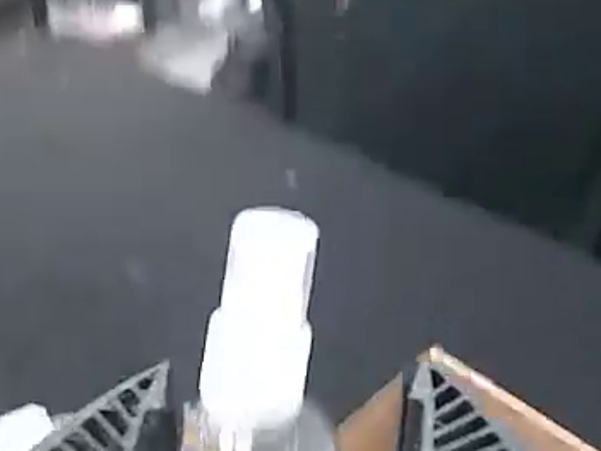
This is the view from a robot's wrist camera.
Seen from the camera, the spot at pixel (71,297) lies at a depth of 0.449 m.
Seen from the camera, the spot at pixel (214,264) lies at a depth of 0.470 m.
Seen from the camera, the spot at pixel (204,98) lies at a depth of 0.597 m.
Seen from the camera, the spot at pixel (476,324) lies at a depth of 0.443 m.
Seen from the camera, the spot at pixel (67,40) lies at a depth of 0.658 m.
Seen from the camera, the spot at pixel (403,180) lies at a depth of 0.529 m.
